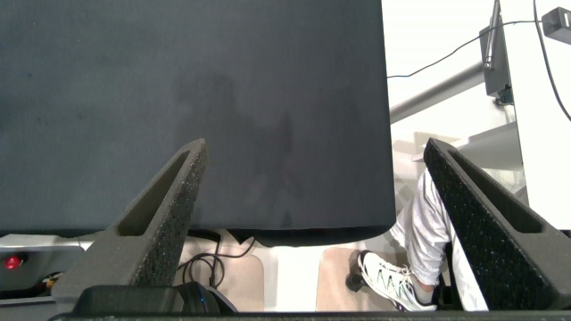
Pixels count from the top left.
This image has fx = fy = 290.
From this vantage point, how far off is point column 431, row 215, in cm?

The depth is 79.7 cm.

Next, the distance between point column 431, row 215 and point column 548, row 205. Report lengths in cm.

I get 31.6 cm.

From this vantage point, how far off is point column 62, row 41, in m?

Maybe 0.286 m.

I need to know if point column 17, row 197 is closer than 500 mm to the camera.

Yes.

